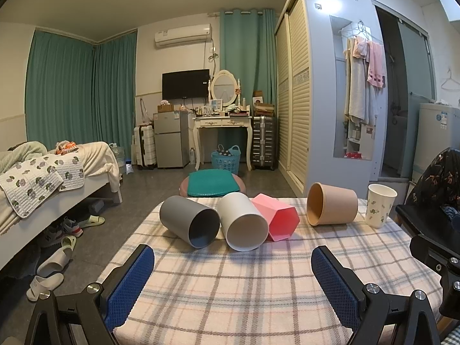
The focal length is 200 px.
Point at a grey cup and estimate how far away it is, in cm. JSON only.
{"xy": [183, 209], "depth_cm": 31.9}
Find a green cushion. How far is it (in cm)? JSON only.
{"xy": [213, 182], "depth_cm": 76.1}
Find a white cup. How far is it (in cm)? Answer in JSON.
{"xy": [380, 196], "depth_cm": 31.7}
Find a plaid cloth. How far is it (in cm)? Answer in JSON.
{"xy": [215, 309], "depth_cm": 20.7}
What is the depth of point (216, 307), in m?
0.210
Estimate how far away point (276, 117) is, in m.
2.548
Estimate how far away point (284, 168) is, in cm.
230.7
